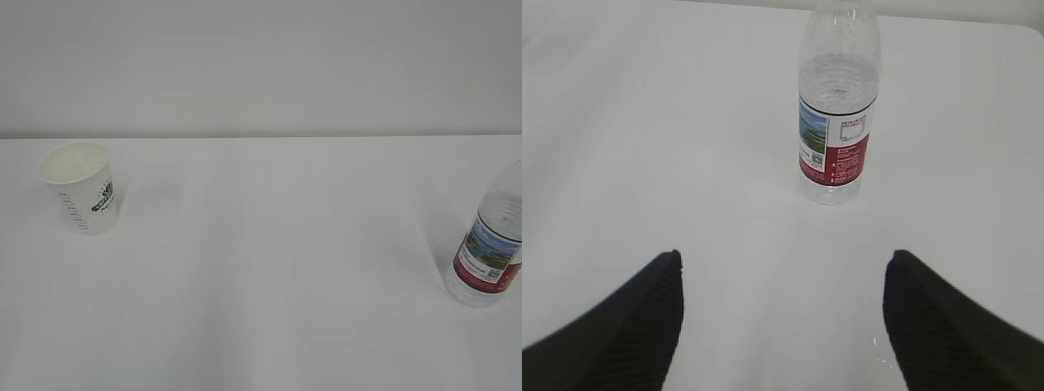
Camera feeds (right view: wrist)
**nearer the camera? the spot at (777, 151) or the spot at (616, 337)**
the spot at (616, 337)

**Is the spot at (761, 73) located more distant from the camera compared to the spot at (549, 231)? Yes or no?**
yes

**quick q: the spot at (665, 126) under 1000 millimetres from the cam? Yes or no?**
yes

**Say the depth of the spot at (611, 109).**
508 millimetres

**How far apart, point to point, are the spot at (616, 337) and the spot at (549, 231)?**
379 millimetres

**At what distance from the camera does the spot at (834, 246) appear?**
373 millimetres

